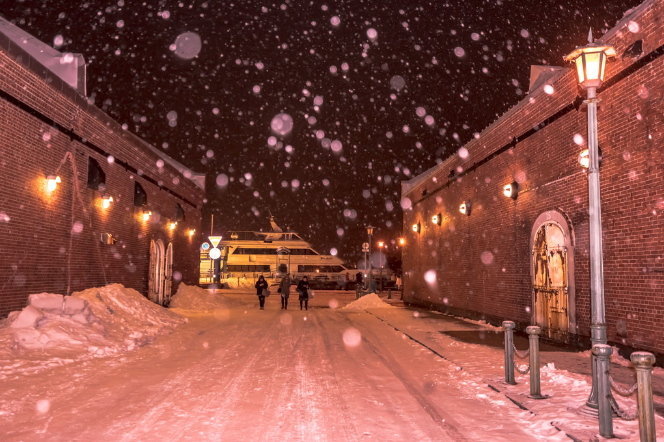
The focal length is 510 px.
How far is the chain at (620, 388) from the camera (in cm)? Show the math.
Edge pixels: (605, 373), (637, 385)
Real span ≈ 35.7 cm
Span in the image = √((637 - 605)² + (385 - 373)²) = 34 px
Depth = focal length × real span / span in the image = 510 × 35.7 / 34 = 535.5 cm
